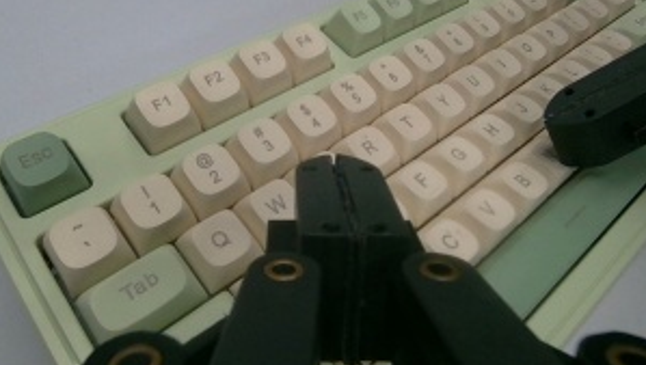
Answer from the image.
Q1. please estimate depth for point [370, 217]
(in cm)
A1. Close to 7.8 cm.

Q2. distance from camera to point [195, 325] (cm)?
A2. Roughly 11.2 cm.

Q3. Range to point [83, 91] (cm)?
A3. Depth: 18.6 cm.

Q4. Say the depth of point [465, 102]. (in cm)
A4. Maybe 17.4 cm.

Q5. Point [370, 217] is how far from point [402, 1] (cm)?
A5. Straight line: 14.2 cm.

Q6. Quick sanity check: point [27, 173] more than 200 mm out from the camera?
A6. no

